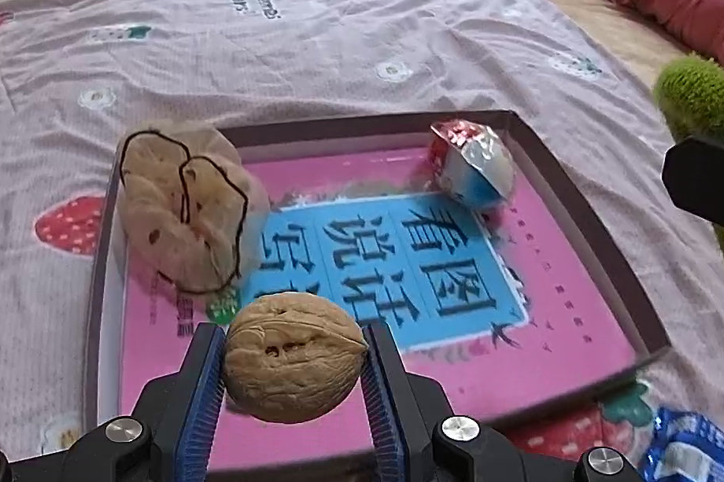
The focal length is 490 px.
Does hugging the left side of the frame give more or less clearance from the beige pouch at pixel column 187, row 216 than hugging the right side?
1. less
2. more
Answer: 1. less
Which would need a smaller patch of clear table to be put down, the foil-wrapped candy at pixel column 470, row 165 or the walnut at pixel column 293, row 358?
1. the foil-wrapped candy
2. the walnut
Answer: 2. the walnut
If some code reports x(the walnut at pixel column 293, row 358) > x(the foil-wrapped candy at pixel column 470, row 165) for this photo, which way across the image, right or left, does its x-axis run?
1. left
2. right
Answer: 1. left
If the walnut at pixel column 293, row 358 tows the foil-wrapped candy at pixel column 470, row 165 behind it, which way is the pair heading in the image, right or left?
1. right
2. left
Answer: 2. left
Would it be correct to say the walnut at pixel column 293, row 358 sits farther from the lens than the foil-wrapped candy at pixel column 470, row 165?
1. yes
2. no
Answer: 2. no
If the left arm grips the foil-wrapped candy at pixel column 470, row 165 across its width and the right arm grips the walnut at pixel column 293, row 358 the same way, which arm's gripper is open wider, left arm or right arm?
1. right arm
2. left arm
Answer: 2. left arm
